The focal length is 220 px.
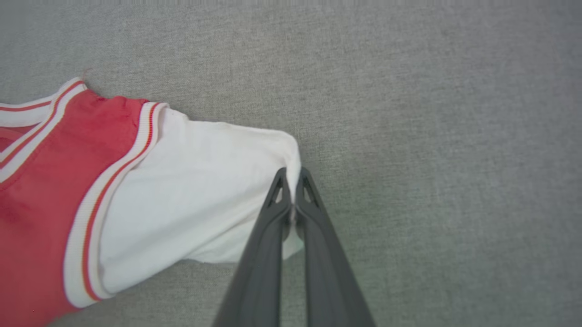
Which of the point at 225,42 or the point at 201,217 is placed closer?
the point at 201,217

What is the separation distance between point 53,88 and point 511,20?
1.111 feet

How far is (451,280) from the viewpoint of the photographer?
0.114m

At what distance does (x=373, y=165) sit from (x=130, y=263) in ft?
0.502

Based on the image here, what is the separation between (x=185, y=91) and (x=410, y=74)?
14.5 cm

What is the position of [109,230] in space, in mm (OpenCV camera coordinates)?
(-108, 42, 130)

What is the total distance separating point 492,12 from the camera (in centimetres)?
13.8

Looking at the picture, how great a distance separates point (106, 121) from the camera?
0.149m

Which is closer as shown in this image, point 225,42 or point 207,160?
point 207,160

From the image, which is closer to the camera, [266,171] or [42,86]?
[266,171]

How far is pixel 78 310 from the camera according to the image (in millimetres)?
136

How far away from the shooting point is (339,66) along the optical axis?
5.52 inches

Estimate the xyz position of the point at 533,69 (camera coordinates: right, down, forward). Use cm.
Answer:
(15.0, -5.6, 12.7)

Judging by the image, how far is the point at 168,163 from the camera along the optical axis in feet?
0.440

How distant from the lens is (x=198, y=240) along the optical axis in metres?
0.126

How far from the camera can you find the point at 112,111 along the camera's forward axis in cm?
14.9

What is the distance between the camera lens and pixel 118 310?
0.133 meters

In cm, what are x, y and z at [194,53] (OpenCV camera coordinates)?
(-6.7, -7.6, 15.5)

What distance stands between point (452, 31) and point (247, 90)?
0.137 meters

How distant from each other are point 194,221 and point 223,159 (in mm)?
39

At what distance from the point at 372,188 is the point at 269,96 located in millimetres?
84
